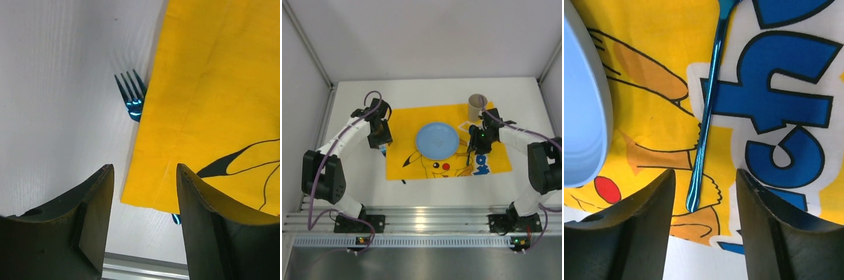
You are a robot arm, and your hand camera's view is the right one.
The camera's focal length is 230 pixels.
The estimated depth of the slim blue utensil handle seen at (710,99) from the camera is 13.0 cm.
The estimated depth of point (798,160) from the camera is 13.0 cm.
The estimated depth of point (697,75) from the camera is 12.7 cm.
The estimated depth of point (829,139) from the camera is 11.6 cm.
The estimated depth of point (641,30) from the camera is 12.6 cm.
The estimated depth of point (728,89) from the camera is 12.5 cm.
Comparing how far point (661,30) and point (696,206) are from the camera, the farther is point (696,206).
